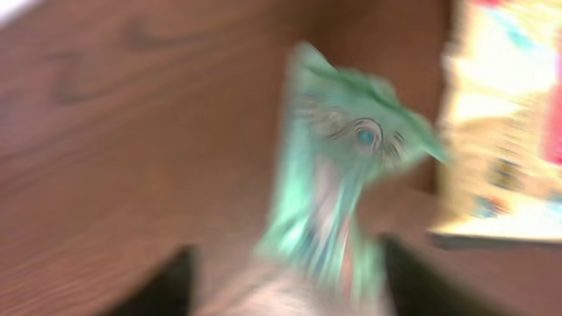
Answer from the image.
Please tell me the depth of the spot at pixel (335, 173) as seen from the camera. (Unit: centimeters) -> about 23.9 centimetres
I wonder if the spot at pixel (251, 104) is further away from the camera than the spot at pixel (157, 287). -> yes
Compute the norm of the vector from the spot at pixel (251, 104) to the spot at pixel (61, 226). (Unit: centimeters) -> about 23.2 centimetres
please estimate depth for the spot at pixel (61, 226)
(Unit: centimeters) -> about 28.7 centimetres
Camera distance of the spot at pixel (137, 255)? (Unit: centimeters) -> about 27.8 centimetres
